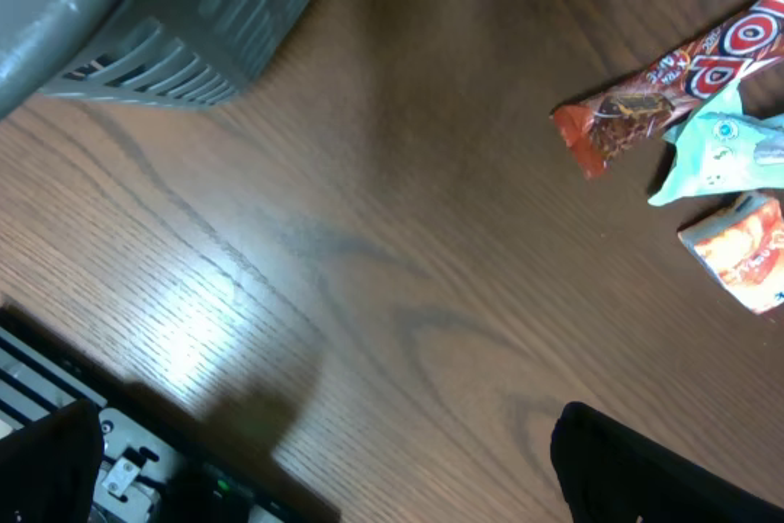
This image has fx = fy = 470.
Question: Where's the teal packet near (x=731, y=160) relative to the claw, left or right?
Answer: right

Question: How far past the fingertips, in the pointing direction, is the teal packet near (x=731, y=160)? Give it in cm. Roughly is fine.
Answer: 21 cm

